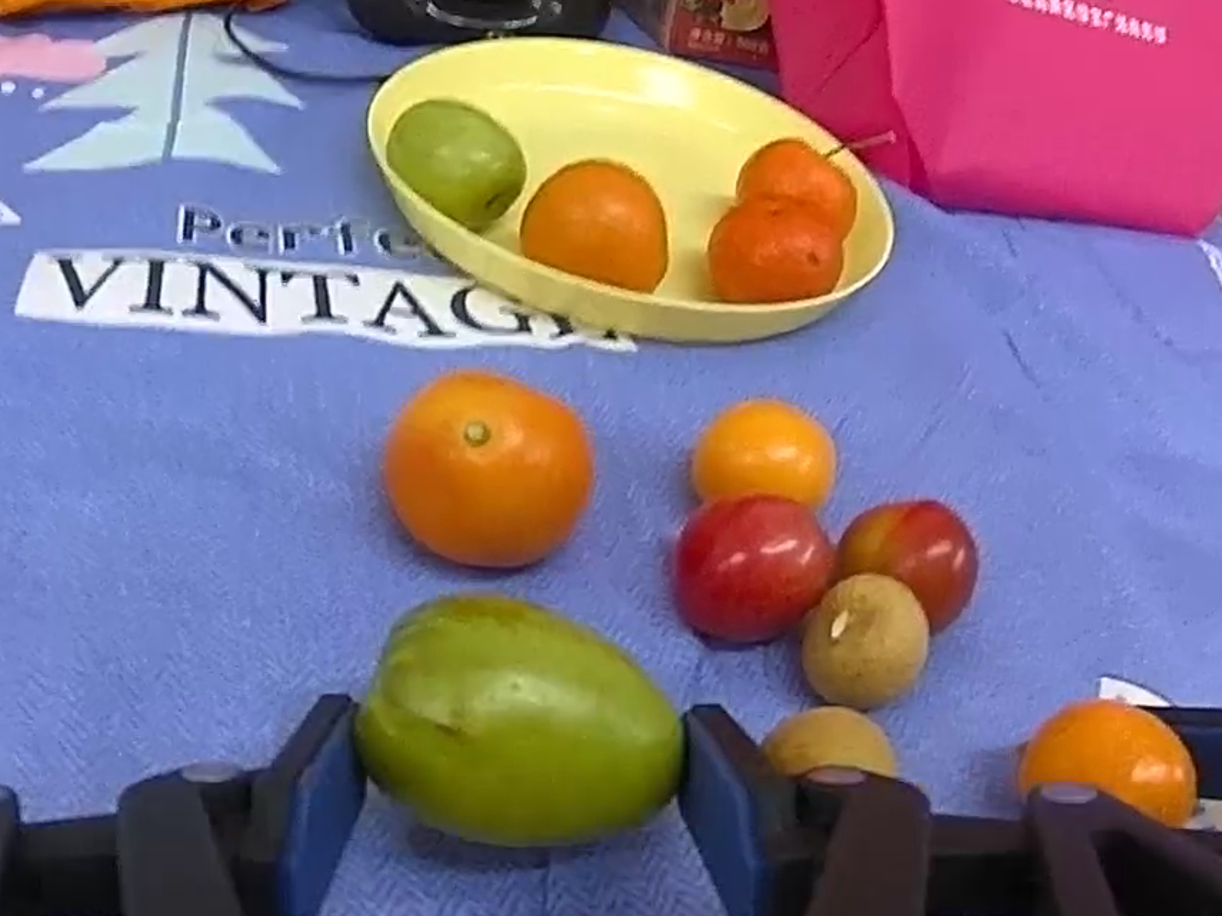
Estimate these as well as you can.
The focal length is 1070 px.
Q: Answer down or up: on screen, which way is the green fruit seen at (500,720) from the orange seen at (485,462)?
A: down
Q: the move from the green fruit seen at (500,720) to the yellow plate seen at (572,100) in camera left/right, up/down, forward/back?
A: right 23 millimetres, up 179 millimetres and forward 274 millimetres
Q: For the orange seen at (485,462) to reach the green fruit seen at (500,720), which depth direction relative to the camera is needed: farther or closer?
A: closer
Q: Estimate the width of the orange seen at (485,462): is it below 30 millimetres?
A: no
